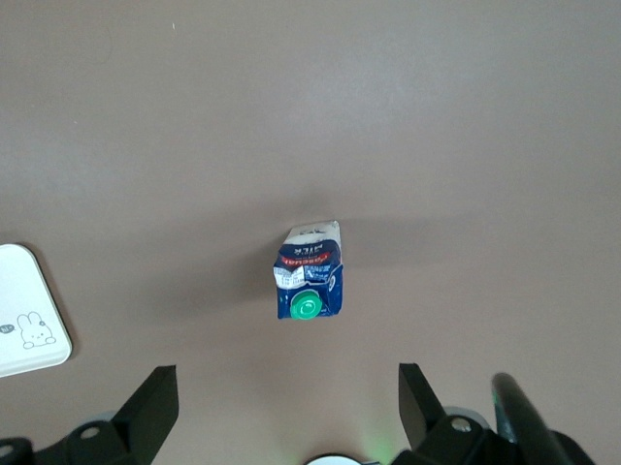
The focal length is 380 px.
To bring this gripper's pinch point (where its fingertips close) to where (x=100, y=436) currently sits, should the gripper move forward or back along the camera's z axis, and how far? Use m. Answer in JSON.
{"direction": "back", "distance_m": 0.062}

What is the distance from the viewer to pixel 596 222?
0.57m

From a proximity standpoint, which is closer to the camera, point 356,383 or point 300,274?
point 300,274

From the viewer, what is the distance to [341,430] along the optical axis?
0.68 meters

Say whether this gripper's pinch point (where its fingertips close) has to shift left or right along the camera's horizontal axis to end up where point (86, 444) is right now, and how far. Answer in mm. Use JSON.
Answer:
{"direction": "left", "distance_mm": 49}

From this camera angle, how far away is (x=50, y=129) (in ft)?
1.82

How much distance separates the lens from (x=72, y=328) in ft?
2.09

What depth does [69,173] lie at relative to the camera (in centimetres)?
57.0

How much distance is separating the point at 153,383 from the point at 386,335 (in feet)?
1.77

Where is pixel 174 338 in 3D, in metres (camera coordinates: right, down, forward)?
(-0.237, 0.179, 0.638)

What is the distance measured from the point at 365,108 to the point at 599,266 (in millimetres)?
451

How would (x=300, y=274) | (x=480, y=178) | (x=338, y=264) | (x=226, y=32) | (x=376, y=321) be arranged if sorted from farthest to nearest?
1. (x=376, y=321)
2. (x=480, y=178)
3. (x=226, y=32)
4. (x=338, y=264)
5. (x=300, y=274)

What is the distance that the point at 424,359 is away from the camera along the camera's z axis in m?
0.64

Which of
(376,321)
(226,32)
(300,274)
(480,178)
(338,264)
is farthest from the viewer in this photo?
(376,321)

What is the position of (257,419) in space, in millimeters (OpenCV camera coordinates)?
(-100, 338, 678)

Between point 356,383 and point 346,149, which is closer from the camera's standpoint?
point 346,149

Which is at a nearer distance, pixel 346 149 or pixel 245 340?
pixel 346 149

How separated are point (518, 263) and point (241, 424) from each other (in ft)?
1.82

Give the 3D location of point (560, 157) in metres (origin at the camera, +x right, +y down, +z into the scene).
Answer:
(0.367, -0.114, 0.552)

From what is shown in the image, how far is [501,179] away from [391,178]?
0.541 feet

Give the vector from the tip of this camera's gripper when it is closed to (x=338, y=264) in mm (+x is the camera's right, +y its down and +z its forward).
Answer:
(39, -25, 259)

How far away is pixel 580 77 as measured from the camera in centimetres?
52.3

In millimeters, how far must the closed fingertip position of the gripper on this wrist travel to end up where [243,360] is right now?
521

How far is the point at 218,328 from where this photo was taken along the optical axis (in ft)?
2.07

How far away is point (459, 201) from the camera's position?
1.872 ft

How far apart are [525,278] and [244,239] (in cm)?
45.5

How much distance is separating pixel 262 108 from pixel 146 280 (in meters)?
0.34
